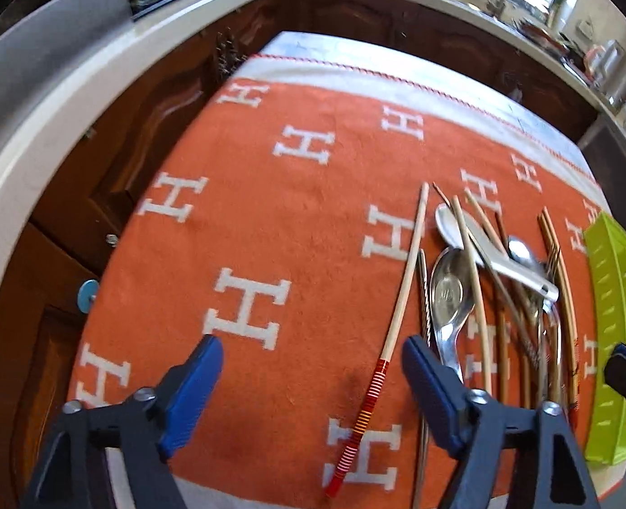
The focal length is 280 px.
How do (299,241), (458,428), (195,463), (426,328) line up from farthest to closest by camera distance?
(299,241) → (426,328) → (195,463) → (458,428)

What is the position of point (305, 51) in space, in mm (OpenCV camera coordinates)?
(-9, -302, 334)

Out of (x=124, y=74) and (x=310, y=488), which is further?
(x=124, y=74)

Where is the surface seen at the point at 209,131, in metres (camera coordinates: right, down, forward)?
(-0.096, -0.117, 0.231)

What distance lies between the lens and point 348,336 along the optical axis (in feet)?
0.53

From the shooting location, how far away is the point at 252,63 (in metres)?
0.30

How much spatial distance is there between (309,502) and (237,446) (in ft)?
0.18

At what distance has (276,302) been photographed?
168 mm

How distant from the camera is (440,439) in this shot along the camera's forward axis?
0.214 ft

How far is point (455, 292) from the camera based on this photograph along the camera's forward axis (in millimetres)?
175

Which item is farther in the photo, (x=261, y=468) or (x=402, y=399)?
(x=402, y=399)

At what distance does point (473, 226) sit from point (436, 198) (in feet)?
0.13

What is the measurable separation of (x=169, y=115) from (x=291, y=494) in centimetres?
41.4

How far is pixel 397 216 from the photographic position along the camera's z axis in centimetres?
20.6

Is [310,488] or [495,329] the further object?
[495,329]

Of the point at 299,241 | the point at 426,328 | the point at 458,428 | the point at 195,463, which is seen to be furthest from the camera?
the point at 299,241

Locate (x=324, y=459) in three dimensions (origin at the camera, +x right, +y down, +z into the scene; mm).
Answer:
(7, 117, 128)

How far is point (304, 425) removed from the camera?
13.7 centimetres

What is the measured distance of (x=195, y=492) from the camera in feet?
0.36

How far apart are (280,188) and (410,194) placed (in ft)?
0.35

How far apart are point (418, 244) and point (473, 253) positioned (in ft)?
0.14

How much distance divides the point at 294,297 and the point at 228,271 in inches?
1.81

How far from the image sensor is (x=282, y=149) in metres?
0.23
